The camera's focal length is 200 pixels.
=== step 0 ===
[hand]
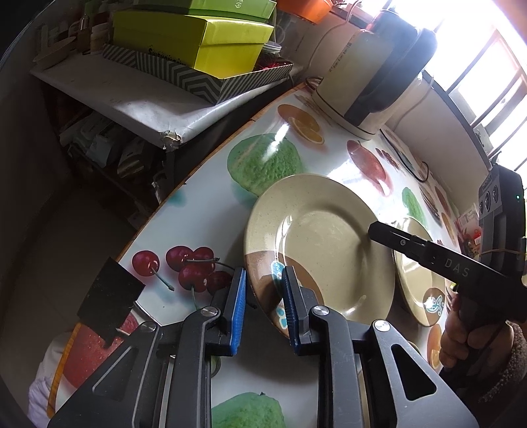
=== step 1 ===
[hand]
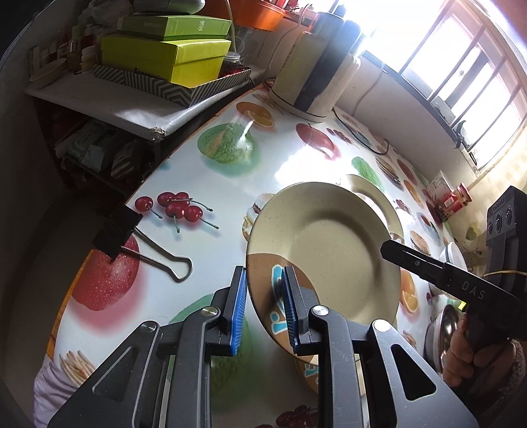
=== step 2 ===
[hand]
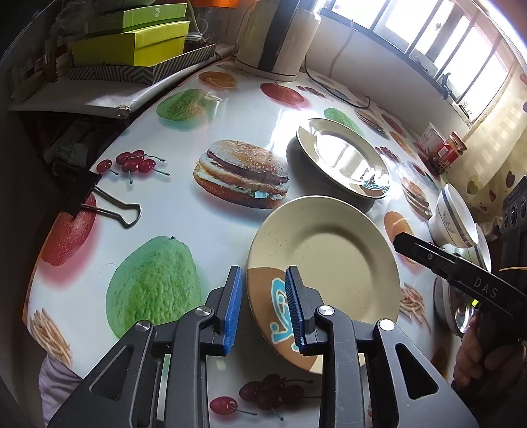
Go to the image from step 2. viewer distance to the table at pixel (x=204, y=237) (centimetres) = 15.5
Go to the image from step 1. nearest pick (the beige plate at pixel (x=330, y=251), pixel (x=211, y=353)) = pixel (x=211, y=353)
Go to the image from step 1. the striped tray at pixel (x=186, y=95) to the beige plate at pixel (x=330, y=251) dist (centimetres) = 29.5
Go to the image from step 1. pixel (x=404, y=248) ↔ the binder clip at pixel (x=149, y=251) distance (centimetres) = 21.9
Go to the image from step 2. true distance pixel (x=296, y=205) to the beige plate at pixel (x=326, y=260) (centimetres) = 5.1
